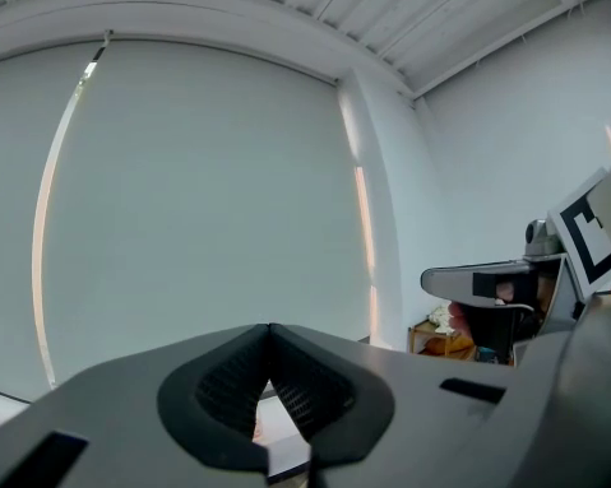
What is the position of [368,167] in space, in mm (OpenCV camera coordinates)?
(492, -577, 1411)

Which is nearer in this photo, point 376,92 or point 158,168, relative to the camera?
point 158,168

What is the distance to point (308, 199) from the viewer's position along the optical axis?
1187 millimetres

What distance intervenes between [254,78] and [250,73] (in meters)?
0.057

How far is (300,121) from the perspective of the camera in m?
1.228

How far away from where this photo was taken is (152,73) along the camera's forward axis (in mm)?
681

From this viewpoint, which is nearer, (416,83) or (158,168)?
(158,168)

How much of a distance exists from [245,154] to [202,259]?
62.9 centimetres

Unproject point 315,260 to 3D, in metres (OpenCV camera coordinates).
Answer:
(0.063, 0.101, 1.174)

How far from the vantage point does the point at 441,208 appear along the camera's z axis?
1.789 meters

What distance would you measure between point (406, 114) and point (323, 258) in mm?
1841

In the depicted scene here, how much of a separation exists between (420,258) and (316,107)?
4.623 ft

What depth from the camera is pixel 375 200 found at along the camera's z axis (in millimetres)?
1387

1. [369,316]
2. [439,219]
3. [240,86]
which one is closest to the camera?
[240,86]

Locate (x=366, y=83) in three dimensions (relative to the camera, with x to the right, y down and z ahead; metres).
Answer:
(0.620, -1.445, 1.435)

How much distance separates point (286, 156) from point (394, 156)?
88.7cm

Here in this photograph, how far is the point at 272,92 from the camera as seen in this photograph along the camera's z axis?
1.130 meters

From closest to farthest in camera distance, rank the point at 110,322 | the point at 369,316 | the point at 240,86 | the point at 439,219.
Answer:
the point at 110,322, the point at 240,86, the point at 369,316, the point at 439,219

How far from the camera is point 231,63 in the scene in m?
0.974

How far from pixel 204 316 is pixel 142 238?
1.543 ft

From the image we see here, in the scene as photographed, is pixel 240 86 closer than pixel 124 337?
No

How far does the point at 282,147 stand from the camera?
1.125 meters

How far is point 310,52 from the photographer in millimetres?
1207
